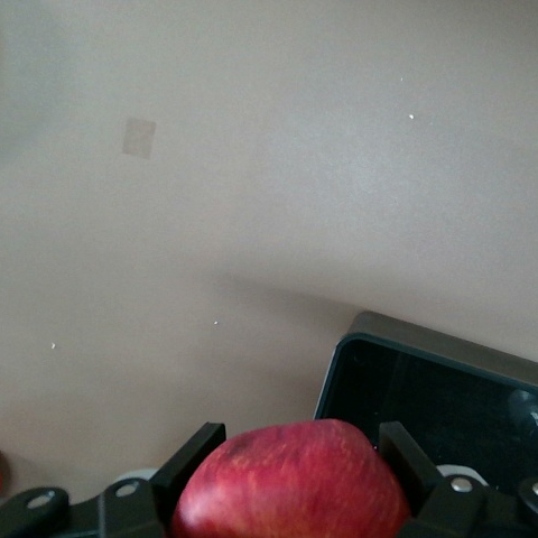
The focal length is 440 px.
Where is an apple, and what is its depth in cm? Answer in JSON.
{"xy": [312, 479], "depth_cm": 10.7}
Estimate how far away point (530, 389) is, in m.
0.259
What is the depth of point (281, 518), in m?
0.100
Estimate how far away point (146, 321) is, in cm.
36.6
